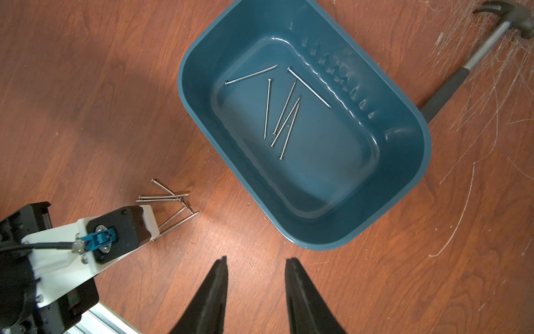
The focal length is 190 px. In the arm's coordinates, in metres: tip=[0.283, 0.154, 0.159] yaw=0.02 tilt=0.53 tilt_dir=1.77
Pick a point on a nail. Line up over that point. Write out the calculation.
Nail: at (290, 70)
Spot straight below the gripper: (273, 215)
Error right in the image ≈ 0.020 m
Error up in the image ≈ 0.173 m
Image right, in the arm's axes = (cos(yaw), sin(yaw)) = (cos(0.02), sin(0.02)) = (1.000, 0.020)
Image up, in the arm's axes = (-sin(yaw), cos(yaw)) = (-0.020, 1.000)
Move = error right * image right + error up * image up = 0.020 * (1.000, 0.020) + 0.173 * (-0.020, 1.000) = (0.017, 0.173) m
New position = tip + move = (0.283, 0.154) + (0.017, 0.173) = (0.300, 0.327) m
Length of the move = sqrt(0.017^2 + 0.173^2) = 0.174 m
Lined up already (within 0.02 m)? 0.174 >= 0.02, so no
